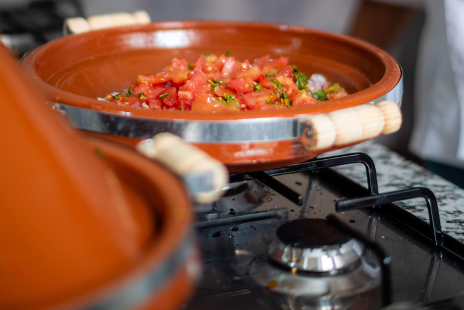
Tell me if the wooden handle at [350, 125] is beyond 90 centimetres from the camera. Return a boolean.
false
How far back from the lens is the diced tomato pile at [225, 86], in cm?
57.9 centimetres
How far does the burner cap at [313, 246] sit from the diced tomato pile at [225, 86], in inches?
6.3 inches
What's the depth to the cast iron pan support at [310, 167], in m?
0.557 metres
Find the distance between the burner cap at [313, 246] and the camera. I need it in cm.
49.9 centimetres
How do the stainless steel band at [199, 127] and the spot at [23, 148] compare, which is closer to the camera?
the spot at [23, 148]
